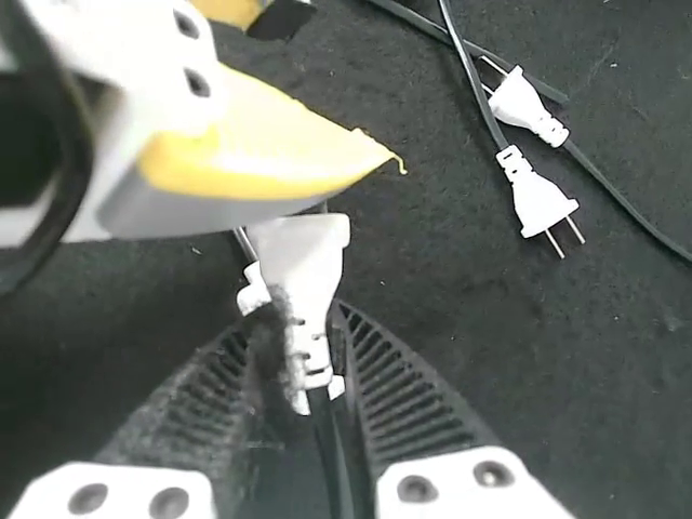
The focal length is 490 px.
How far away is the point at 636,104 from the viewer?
24.0cm

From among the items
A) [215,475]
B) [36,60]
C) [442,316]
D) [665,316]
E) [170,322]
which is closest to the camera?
[36,60]

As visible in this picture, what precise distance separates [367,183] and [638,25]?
17.2 centimetres

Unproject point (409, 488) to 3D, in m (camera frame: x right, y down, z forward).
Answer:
(0.010, 0.034, 0.071)

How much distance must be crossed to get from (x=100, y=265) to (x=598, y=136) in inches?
8.76

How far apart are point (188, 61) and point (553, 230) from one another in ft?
0.626

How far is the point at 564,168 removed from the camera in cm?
22.5

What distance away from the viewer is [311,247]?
0.110m

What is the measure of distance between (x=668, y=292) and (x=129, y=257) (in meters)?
0.230

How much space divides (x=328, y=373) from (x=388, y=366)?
0.016 m

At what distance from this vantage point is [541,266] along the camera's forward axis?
0.212 m

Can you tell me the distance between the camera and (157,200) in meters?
0.072

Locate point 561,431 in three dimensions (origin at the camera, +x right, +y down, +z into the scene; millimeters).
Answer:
(89, 73, 199)

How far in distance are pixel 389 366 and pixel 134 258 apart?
119mm

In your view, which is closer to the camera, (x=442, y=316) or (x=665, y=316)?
(x=442, y=316)

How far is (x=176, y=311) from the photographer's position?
0.590ft

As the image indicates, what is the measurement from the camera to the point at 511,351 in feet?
0.663

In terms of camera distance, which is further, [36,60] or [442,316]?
[442,316]

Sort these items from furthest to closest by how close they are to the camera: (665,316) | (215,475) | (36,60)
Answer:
(665,316), (215,475), (36,60)

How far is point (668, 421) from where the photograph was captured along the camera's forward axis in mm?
209

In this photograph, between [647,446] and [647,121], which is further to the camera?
[647,121]

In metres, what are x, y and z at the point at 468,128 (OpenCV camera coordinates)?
(0.057, -0.055, 0.219)

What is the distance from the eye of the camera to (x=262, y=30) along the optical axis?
0.394 ft
